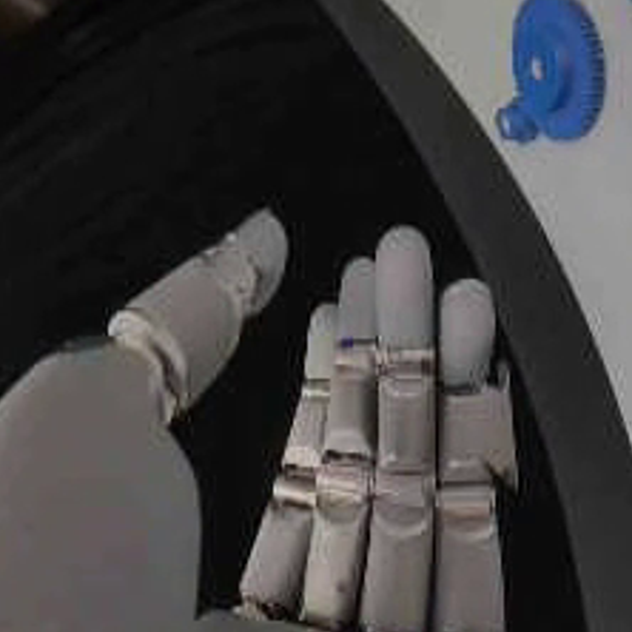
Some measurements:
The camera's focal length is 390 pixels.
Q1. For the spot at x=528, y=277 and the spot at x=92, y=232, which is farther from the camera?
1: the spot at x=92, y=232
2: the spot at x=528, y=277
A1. 1: the spot at x=92, y=232

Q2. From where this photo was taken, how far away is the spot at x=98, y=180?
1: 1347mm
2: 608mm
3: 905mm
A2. 3: 905mm

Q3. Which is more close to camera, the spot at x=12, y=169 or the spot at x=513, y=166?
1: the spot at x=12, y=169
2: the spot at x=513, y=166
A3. 2: the spot at x=513, y=166

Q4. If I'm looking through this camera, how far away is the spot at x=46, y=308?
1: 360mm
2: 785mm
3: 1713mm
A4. 2: 785mm

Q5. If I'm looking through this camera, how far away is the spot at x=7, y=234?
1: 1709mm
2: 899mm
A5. 2: 899mm

